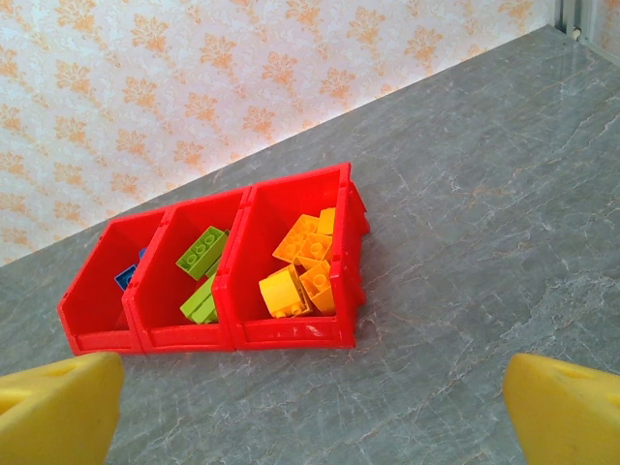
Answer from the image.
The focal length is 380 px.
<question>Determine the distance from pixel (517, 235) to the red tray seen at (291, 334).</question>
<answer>It comes to 229 millimeters.</answer>
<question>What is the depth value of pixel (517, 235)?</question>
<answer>It's 351 millimeters away.</answer>
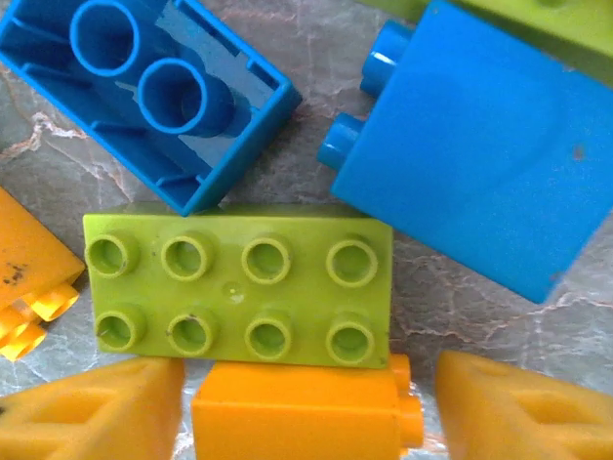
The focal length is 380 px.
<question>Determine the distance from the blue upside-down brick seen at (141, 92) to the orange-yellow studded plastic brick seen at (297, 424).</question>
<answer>It comes to 66 millimeters.</answer>
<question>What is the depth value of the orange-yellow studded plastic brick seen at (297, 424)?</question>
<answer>It's 68 millimeters away.</answer>
